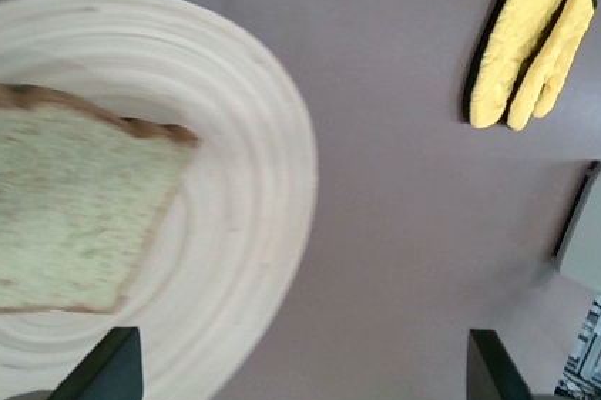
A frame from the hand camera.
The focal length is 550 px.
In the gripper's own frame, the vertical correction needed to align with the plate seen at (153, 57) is 4 in up.
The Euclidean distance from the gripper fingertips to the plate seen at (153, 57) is 7 in.
